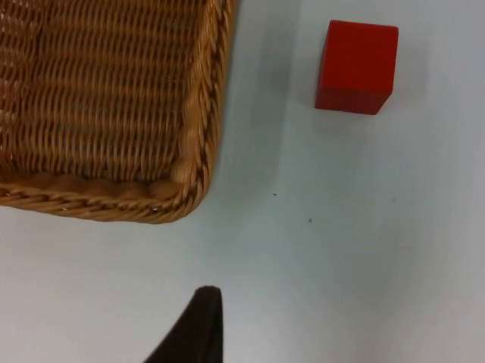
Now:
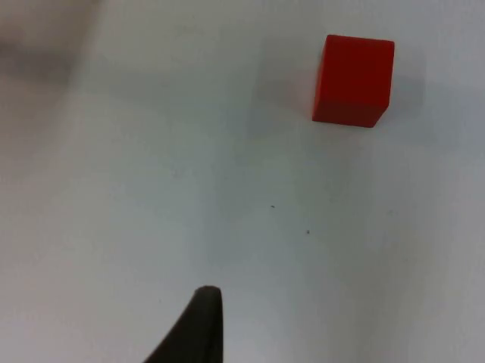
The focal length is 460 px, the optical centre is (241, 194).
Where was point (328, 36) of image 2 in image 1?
[332, 22]
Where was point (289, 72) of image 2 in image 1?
[291, 58]
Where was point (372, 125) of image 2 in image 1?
[375, 112]
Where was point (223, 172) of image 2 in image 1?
[226, 159]
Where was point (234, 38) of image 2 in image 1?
[236, 25]
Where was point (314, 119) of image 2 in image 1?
[317, 106]
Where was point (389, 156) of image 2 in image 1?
[392, 143]
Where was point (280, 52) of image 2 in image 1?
[283, 38]
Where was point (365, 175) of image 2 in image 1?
[368, 162]
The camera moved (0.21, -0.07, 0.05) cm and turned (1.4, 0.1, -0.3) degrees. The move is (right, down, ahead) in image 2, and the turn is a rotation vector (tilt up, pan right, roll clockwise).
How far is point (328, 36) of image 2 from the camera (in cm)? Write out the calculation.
Same point in image 1: (332, 22)
Lens distortion: small
Without the rotation = (332, 22) rotated by (-1.4, -0.1, 0.3) degrees = (331, 35)
Shift in x = 331 - 328 = 3 px, too small to triangulate
Depth ~ 34.2 cm
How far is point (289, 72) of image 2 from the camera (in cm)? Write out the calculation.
Same point in image 1: (291, 58)
Lens distortion: small
Without the rotation = (291, 58) rotated by (-1.4, -0.1, 0.3) degrees = (291, 70)
Shift in x = 291 - 289 = 2 px, too small to triangulate
Depth ~ 38.9 cm
